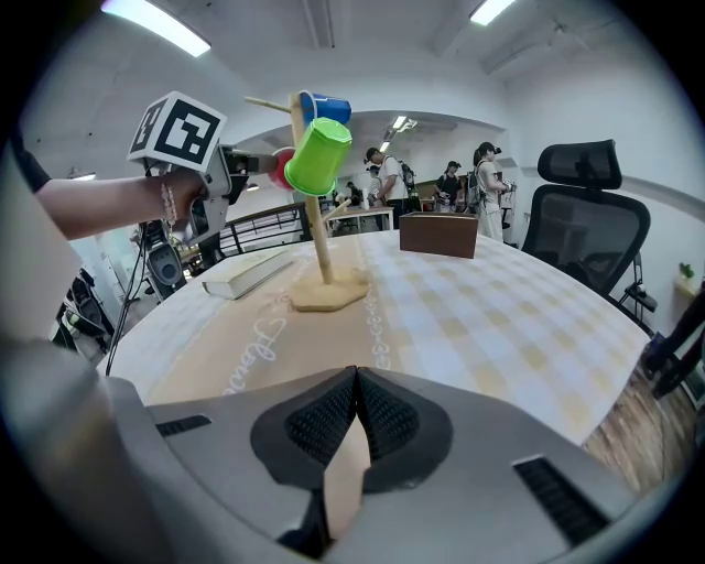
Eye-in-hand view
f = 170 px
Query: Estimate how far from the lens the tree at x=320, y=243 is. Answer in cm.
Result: 27.5 cm
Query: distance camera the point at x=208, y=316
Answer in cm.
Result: 27.9 cm
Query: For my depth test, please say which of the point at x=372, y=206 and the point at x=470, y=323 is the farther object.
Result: the point at x=372, y=206
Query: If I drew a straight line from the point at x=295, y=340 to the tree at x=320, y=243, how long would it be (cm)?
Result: 16.0 cm
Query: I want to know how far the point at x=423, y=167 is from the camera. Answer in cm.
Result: 392.5 cm
